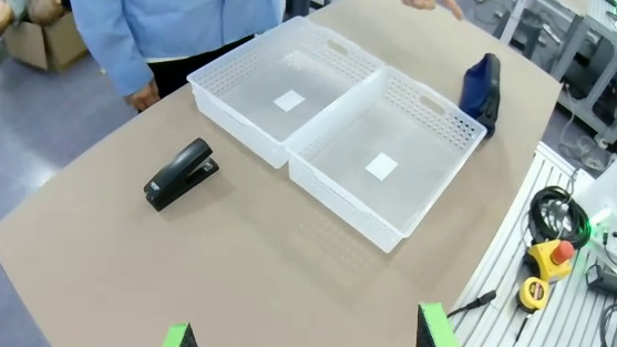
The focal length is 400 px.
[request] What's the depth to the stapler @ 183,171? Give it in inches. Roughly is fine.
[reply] 22 in
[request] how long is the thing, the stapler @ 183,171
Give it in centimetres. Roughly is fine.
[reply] 12 cm
